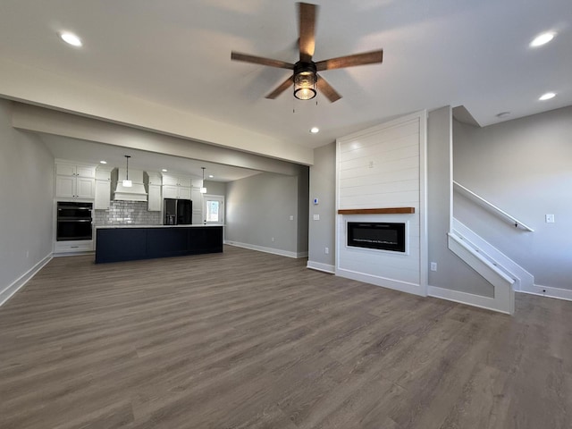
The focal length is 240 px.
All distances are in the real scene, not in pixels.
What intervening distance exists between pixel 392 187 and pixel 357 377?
3.10m

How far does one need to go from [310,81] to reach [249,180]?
23.0 feet

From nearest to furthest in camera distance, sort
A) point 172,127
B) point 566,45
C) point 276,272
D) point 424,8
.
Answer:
point 424,8 → point 566,45 → point 172,127 → point 276,272

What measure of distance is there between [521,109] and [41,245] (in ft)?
30.6

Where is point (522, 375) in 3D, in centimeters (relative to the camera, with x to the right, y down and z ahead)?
(178, 121, 180)

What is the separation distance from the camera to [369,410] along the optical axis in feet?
4.78

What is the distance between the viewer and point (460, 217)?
4.60m

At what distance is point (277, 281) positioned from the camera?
4324 mm

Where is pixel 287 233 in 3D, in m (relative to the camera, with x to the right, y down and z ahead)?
(0.04, 0.59, 7.38)

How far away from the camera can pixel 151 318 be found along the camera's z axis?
2.69m

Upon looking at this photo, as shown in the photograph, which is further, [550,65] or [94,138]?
[94,138]

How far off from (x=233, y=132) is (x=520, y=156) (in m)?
4.87

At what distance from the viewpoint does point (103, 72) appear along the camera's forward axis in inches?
109

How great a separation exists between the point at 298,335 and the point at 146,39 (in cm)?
315

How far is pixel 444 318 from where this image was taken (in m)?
2.81

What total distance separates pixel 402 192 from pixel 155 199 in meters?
7.89

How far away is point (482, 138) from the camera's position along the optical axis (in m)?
4.36

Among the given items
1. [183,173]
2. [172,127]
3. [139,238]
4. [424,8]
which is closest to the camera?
[424,8]

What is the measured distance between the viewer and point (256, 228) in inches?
341

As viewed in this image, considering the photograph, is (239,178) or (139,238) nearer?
(139,238)

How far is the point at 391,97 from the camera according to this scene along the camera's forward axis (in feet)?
10.5

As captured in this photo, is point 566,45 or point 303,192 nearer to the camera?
point 566,45

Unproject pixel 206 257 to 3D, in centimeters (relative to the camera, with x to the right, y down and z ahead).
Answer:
(-223, 122, 675)
